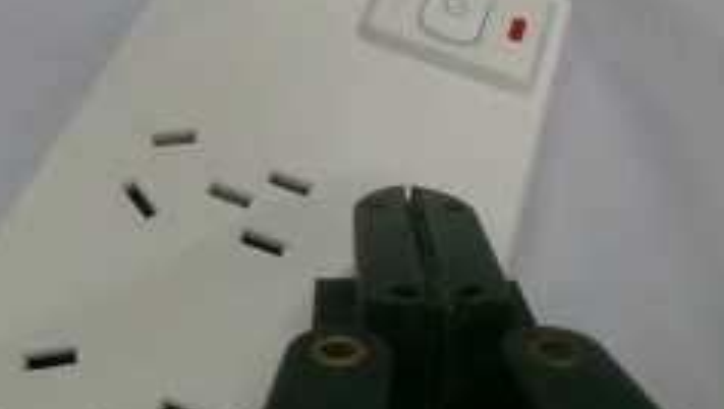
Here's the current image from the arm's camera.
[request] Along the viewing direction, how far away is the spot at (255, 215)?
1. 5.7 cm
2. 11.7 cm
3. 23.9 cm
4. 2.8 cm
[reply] 2
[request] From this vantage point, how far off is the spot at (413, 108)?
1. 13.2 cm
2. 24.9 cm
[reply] 1
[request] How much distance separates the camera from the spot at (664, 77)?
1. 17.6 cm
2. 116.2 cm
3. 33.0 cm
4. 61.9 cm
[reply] 1
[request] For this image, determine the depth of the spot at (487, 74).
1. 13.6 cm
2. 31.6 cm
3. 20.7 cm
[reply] 1
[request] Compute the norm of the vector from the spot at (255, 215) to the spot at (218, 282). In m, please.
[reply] 0.014 m
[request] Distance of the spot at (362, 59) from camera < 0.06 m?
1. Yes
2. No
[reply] 2
